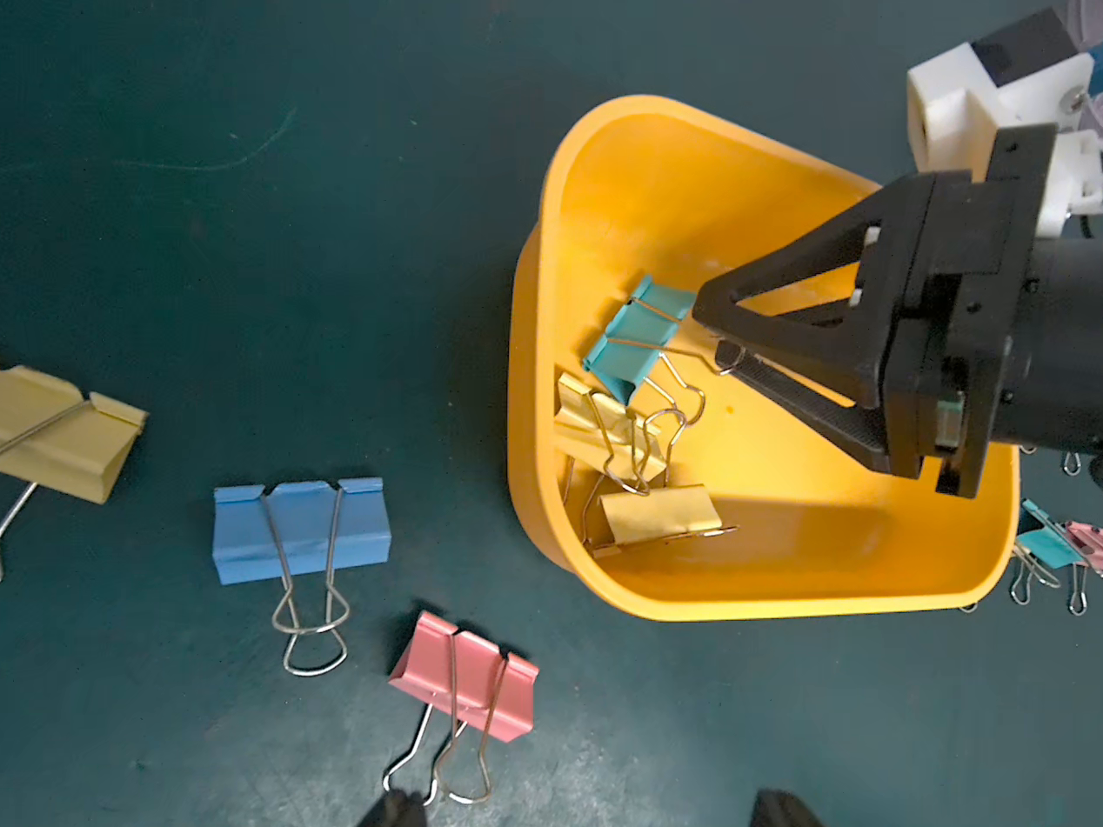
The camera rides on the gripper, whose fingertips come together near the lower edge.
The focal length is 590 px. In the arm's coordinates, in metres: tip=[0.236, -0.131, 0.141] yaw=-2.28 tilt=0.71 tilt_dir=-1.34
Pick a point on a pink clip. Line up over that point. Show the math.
Pink clip: at (422, 669)
Going straight down, the gripper lands at: (436, 680)
Gap right in the picture ≈ -0.005 m
Gap up in the picture ≈ 0.004 m
Picture right, in the arm's axes = (cos(yaw), sin(yaw)) = (cos(-2.28), sin(-2.28)) = (-0.651, -0.759)
Picture up, in the arm's axes = (-sin(yaw), cos(yaw)) = (0.759, -0.651)
Move = gap right × picture right + gap up × picture up = -0.005 × (-0.651, -0.759) + 0.004 × (0.759, -0.651) = (0.006, 0.001) m
Target = tip + move = (0.236, -0.131) + (0.006, 0.001) = (0.242, -0.130) m
Length of the move = √(0.006² + 0.001²) = 0.006 m
Already lined up (within 0.02 m)? 0.006 < 0.02, so yes
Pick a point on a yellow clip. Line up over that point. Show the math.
Yellow clip: at (74, 455)
Going straight down, the gripper lands at: (436, 680)
Gap right in the picture ≈ -0.100 m
Gap up in the picture ≈ 0.067 m
Picture right, in the arm's axes = (cos(yaw), sin(yaw)) = (cos(-2.28), sin(-2.28)) = (-0.651, -0.759)
Picture up, in the arm's axes = (-sin(yaw), cos(yaw)) = (0.759, -0.651)
Move = gap right × picture right + gap up × picture up = -0.100 × (-0.651, -0.759) + 0.067 × (0.759, -0.651) = (0.116, 0.032) m
Target = tip + move = (0.236, -0.131) + (0.116, 0.032) = (0.352, -0.099) m
Length of the move = √(0.116² + 0.032²) = 0.120 m
Already lined up (within 0.02 m)? 0.120 ≥ 0.02, so no
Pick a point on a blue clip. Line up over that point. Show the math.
Blue clip: at (648, 321)
Going straight down, the gripper lands at: (436, 680)
Gap right in the picture ≈ 0.089 m
Gap up in the picture ≈ 0.134 m
Picture right, in the arm's axes = (cos(yaw), sin(yaw)) = (cos(-2.28), sin(-2.28)) = (-0.651, -0.759)
Picture up, in the arm's axes = (-sin(yaw), cos(yaw)) = (0.759, -0.651)
Move = gap right × picture right + gap up × picture up = 0.089 × (-0.651, -0.759) + 0.134 × (0.759, -0.651) = (0.044, -0.155) m
Target = tip + move = (0.236, -0.131) + (0.044, -0.155) = (0.280, -0.286) m
Length of the move = √(0.044² + (-0.155)²) = 0.161 m
Already lined up (within 0.02 m)? 0.161 ≥ 0.02, so no
